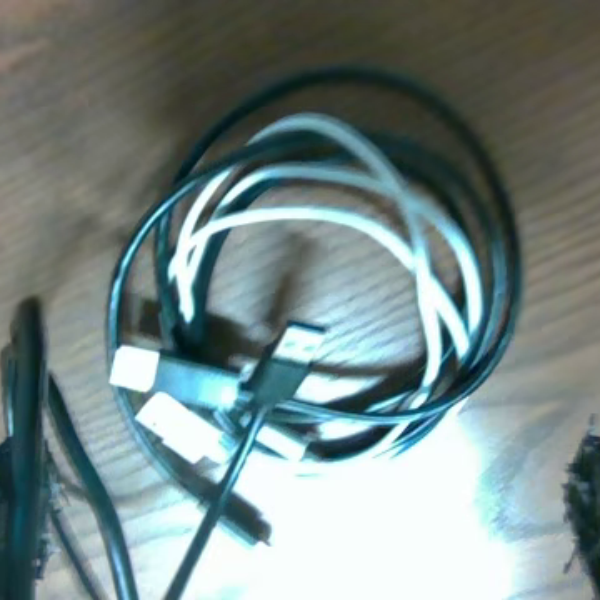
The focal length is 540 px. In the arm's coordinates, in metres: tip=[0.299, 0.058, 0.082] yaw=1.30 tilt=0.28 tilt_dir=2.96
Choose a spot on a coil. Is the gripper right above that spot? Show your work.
Coil: at (319, 285)
Spot straight below the gripper: (304, 361)
Error right in the image ≈ 0.004 m
Error up in the image ≈ 0.026 m
Image right, in the arm's axes = (cos(yaw), sin(yaw)) = (cos(1.30), sin(1.30)) = (0.267, 0.964)
Image up, in the arm's axes = (-sin(yaw), cos(yaw)) = (-0.964, 0.267)
Move = error right × image right + error up × image up = 0.004 × (0.267, 0.964) + 0.026 × (-0.964, 0.267) = (-0.024, 0.011) m
Target = tip + move = (0.299, 0.058) + (-0.024, 0.011) = (0.275, 0.069) m
Length of the move = √((-0.024)² + 0.011²) = 0.026 m
Lined up (within 0.02 m)? 0.026 ≥ 0.02, so no
